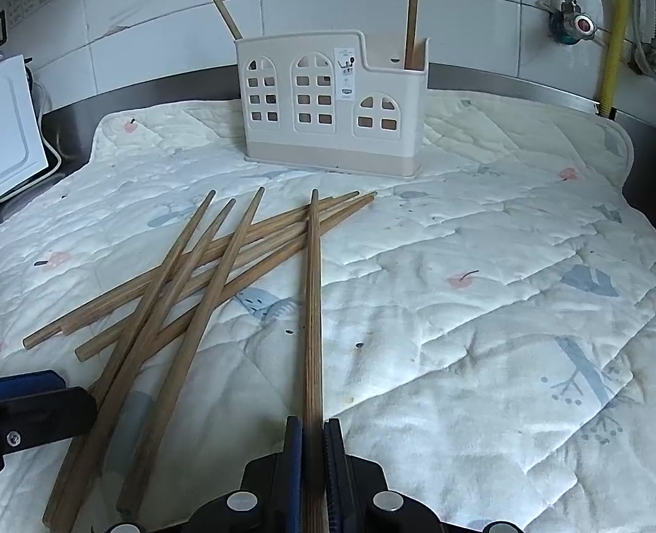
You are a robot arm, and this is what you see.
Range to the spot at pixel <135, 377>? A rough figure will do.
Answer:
0.14 meters
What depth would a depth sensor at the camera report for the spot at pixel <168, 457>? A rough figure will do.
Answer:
0.11 meters
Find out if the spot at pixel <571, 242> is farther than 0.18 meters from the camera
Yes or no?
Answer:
yes
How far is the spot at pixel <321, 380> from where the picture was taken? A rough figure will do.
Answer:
0.14 meters
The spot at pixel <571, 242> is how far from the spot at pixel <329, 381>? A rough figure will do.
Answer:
0.23 meters
